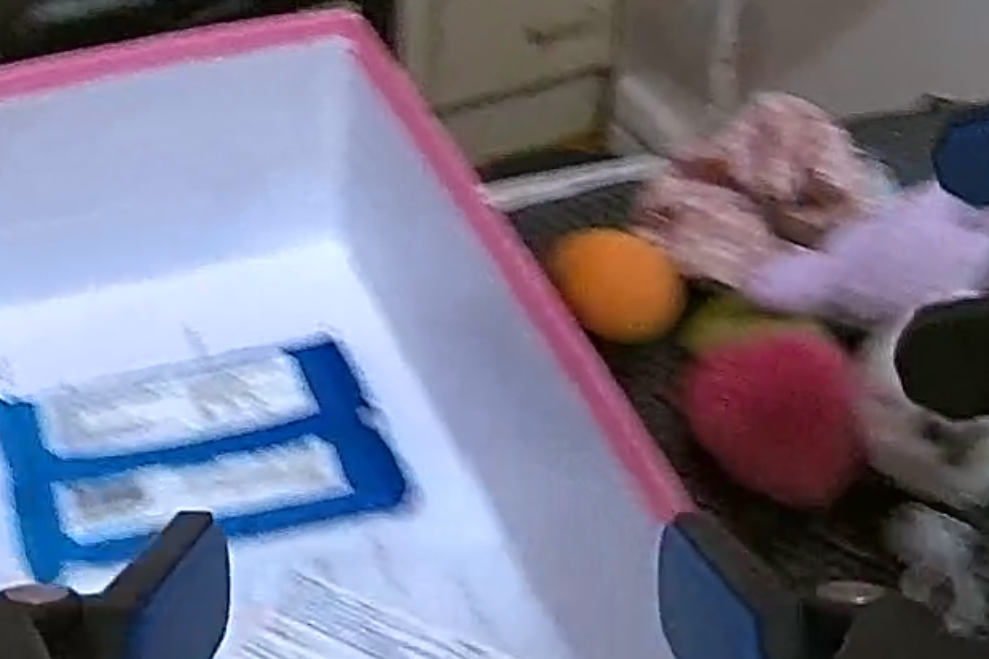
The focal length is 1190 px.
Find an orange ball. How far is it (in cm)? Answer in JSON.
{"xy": [618, 284], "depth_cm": 43.9}
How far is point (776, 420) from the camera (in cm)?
38.9
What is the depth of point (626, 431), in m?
0.287
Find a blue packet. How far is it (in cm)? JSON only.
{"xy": [195, 457], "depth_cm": 38.5}
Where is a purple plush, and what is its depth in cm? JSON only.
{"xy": [881, 257], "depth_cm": 39.1}
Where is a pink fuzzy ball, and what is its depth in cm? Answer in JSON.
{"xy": [777, 409], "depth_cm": 38.9}
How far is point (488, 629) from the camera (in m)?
0.359
